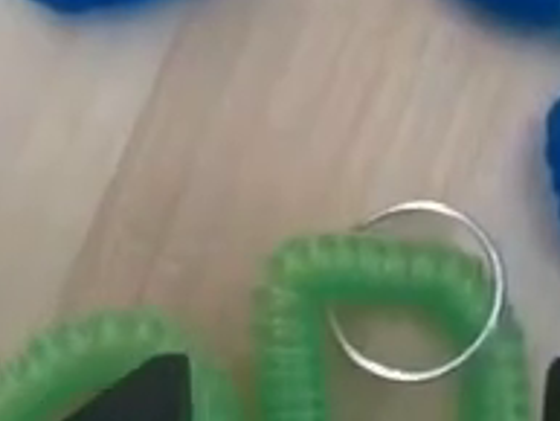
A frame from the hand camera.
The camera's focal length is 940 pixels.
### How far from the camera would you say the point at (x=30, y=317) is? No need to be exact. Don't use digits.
one hundred twenty-nine millimetres

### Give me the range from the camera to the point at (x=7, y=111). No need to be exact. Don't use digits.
one hundred thirty-three millimetres

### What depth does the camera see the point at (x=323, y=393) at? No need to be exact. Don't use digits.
one hundred twenty-five millimetres

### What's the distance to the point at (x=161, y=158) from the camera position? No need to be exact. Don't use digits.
one hundred thirty-three millimetres

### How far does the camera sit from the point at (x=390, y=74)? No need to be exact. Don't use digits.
one hundred thirty-five millimetres

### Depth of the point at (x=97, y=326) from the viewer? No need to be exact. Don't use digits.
one hundred twenty-three millimetres

